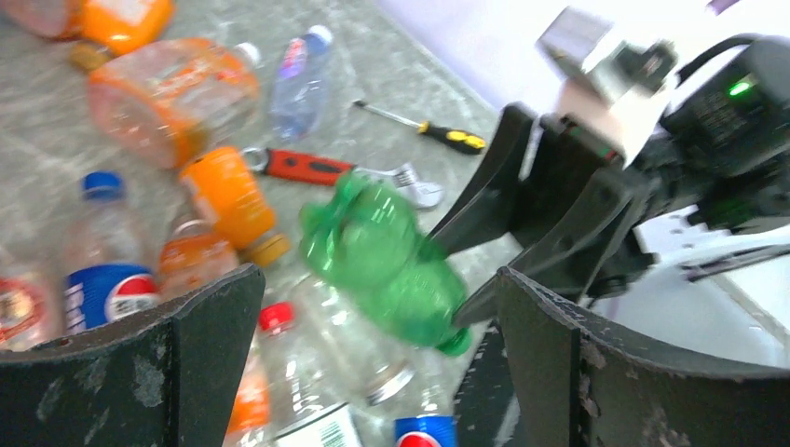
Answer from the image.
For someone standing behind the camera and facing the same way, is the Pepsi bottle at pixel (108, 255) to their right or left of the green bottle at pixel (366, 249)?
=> Left.
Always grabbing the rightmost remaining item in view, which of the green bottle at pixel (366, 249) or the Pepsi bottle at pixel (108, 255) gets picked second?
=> The Pepsi bottle.
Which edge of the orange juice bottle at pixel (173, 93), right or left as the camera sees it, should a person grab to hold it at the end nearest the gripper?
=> Right.
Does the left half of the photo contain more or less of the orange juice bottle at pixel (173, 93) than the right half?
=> More.
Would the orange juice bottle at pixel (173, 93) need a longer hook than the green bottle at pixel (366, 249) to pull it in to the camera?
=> Yes.
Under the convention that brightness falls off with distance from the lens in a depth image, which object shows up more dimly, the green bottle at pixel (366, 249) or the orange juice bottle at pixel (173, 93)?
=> The orange juice bottle.
